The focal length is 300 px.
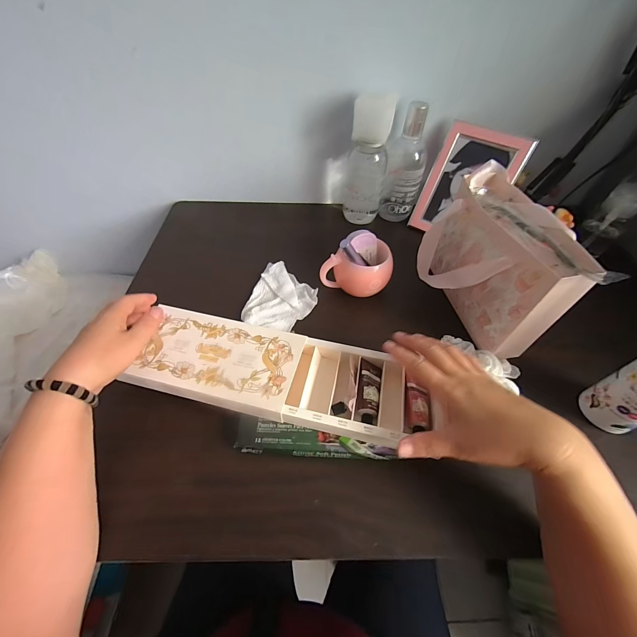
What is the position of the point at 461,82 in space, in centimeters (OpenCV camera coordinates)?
(26.3, -43.6, 54.8)

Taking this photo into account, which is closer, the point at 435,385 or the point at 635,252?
the point at 435,385

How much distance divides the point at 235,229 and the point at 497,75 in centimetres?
54.9

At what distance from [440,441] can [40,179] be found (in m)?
2.026

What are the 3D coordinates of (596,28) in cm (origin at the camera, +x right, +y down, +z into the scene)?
(41.0, -42.8, 43.7)

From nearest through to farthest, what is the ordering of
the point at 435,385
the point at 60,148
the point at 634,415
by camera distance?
the point at 435,385 → the point at 634,415 → the point at 60,148

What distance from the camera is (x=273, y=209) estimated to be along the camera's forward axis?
0.630 meters

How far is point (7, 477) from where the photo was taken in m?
0.228

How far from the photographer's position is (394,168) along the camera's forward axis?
54.7 centimetres

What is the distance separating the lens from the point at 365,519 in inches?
11.49

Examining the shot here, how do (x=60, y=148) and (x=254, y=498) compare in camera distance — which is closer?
(x=254, y=498)

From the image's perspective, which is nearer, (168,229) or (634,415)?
(634,415)

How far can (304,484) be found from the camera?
0.309m

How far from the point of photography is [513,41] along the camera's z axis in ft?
1.583

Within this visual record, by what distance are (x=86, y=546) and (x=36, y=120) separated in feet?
6.055

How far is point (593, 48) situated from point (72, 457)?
84.8cm

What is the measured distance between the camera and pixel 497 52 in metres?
0.499

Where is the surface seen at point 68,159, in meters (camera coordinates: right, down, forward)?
(-1.225, -0.779, 1.451)

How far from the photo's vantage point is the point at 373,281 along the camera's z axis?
436mm

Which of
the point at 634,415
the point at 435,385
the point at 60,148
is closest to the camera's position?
the point at 435,385

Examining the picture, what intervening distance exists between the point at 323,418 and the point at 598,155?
722 millimetres

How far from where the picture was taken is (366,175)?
0.525 meters

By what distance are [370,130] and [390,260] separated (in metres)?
0.215
